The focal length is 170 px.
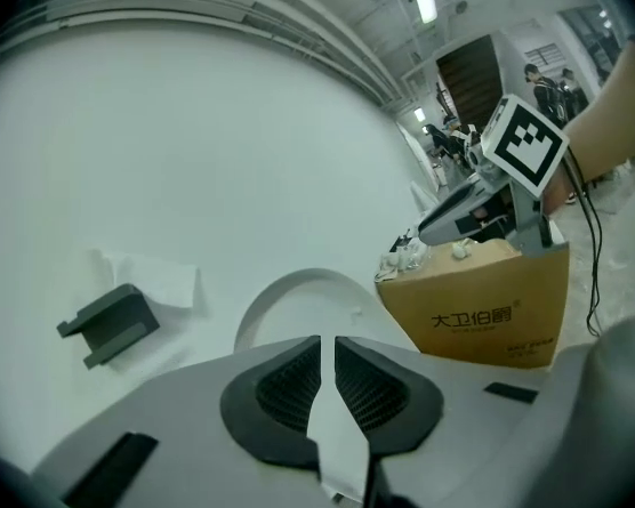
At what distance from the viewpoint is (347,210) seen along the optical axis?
824 millimetres

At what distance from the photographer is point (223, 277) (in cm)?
40.2

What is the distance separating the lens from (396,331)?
39.4 cm

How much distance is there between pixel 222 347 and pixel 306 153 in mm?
802

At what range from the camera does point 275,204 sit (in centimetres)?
55.7

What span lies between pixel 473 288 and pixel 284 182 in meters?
0.815

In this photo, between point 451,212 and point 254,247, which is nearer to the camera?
point 451,212

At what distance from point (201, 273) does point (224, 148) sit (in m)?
0.397

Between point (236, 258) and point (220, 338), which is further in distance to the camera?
point (236, 258)

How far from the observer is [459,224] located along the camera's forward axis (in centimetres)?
15.0

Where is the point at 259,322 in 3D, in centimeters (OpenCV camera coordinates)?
(-10.1, 12.0, 28.5)

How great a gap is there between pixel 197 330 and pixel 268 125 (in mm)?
778

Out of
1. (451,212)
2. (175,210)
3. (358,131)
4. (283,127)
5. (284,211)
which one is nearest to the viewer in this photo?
(451,212)

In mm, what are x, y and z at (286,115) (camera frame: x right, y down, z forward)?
(-162, -677, 709)

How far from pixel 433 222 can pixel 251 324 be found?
0.315 metres

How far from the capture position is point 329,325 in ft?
1.181

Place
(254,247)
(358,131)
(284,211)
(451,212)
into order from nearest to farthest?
(451,212), (254,247), (284,211), (358,131)

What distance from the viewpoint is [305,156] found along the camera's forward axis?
2.360 ft

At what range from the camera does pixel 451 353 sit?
0.653 metres

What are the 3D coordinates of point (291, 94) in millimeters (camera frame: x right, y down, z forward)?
(-164, -943, 798)

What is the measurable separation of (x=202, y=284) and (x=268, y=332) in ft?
0.691

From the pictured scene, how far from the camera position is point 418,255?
2.631 ft

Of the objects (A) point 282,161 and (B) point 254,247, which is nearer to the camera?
(B) point 254,247
